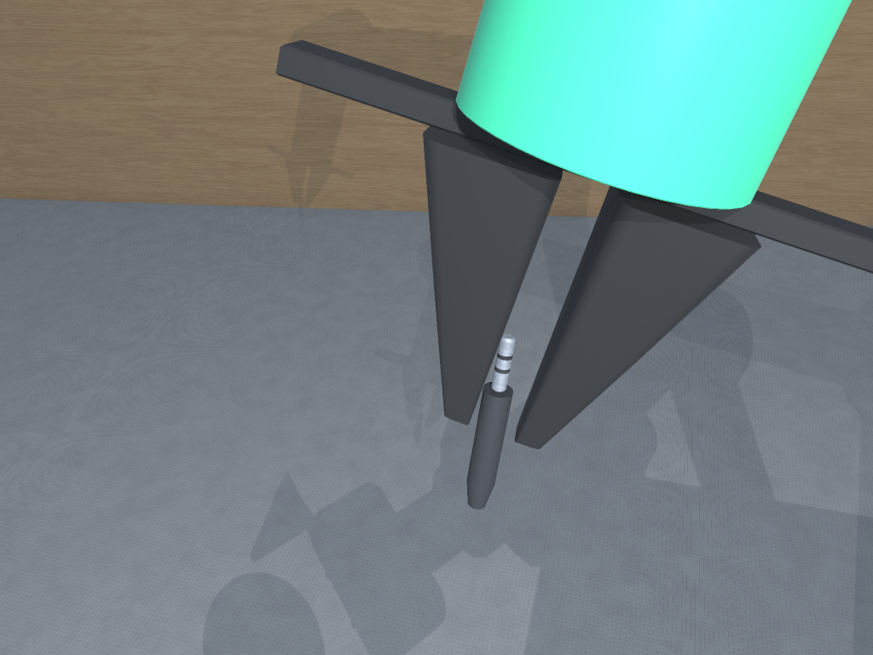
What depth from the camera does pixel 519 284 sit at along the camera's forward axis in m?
0.15

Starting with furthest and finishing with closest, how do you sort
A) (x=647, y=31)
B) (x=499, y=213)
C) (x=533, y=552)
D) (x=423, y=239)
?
(x=423, y=239)
(x=533, y=552)
(x=499, y=213)
(x=647, y=31)

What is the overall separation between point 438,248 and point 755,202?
0.06 metres

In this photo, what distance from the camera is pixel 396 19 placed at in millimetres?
2620

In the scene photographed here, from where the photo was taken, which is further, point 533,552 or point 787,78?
point 533,552

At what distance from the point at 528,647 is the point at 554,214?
185.3 cm

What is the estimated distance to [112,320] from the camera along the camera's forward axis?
243.2 centimetres

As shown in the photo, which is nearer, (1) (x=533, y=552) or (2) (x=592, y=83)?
(2) (x=592, y=83)

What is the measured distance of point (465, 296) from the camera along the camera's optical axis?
0.16m

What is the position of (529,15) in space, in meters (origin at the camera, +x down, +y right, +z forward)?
(-0.050, 0.015, 0.122)

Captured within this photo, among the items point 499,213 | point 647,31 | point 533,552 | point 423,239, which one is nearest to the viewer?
point 647,31

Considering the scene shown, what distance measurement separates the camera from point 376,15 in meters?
2.62

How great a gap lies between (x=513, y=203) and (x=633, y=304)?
31 millimetres

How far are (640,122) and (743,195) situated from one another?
1.08 inches

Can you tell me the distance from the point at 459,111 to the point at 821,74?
2.86 m

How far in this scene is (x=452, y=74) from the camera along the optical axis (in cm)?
270.7

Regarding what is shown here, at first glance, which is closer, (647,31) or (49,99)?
(647,31)

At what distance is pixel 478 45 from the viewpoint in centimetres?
13.5

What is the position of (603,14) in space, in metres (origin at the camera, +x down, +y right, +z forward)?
(-0.047, 0.025, 0.114)

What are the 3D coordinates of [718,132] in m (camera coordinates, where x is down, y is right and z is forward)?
(-0.031, 0.044, 0.120)

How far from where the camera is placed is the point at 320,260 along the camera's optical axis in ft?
8.93

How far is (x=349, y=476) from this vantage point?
6.082 ft

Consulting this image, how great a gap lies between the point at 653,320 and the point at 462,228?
42 millimetres
